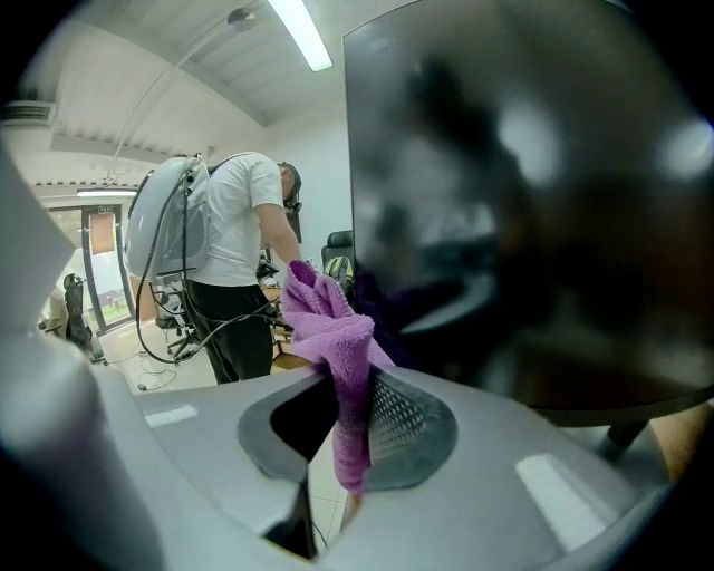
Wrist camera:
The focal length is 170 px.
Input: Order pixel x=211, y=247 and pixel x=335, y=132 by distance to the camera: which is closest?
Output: pixel x=211, y=247
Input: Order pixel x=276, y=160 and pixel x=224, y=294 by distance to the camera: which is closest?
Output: pixel x=224, y=294
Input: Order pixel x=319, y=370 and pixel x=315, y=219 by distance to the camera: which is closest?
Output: pixel x=319, y=370
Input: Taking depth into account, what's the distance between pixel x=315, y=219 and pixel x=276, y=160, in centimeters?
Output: ~92.9 centimeters
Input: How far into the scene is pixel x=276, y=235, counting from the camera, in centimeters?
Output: ~53.3 centimeters
